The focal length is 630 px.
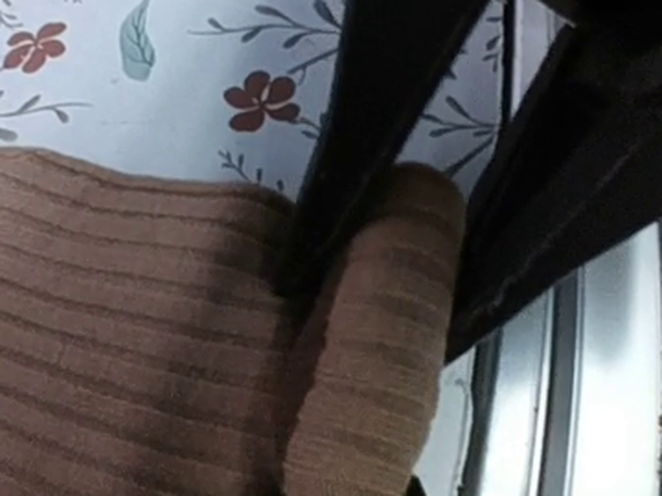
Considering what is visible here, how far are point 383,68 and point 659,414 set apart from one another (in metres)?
0.095

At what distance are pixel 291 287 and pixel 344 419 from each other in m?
0.033

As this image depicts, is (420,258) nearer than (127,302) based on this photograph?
Yes

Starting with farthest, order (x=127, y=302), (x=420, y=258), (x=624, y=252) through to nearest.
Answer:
1. (x=624, y=252)
2. (x=127, y=302)
3. (x=420, y=258)

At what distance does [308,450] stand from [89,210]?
0.068 m

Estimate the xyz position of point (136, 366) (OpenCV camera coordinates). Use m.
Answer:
(-0.034, 0.021, 0.105)

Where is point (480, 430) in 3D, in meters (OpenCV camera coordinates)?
(0.028, 0.035, 0.115)

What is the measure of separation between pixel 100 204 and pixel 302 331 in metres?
0.049

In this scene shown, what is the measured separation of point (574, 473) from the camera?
0.112 meters

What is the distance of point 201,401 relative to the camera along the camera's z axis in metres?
0.104

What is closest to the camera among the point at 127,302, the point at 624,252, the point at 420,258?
the point at 420,258

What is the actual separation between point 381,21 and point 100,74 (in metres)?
0.093

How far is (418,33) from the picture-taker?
75mm

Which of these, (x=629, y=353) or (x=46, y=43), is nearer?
(x=629, y=353)

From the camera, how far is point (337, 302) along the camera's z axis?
89mm

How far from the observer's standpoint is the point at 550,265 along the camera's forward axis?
0.092 meters

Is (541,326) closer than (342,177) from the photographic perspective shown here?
No

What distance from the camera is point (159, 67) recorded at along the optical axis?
145mm

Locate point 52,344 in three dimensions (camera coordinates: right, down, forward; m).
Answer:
(-0.050, 0.018, 0.105)

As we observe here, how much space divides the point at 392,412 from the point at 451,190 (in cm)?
3.6

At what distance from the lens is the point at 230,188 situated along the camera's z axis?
12.0 cm

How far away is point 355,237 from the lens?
95mm

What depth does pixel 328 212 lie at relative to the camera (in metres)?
0.094
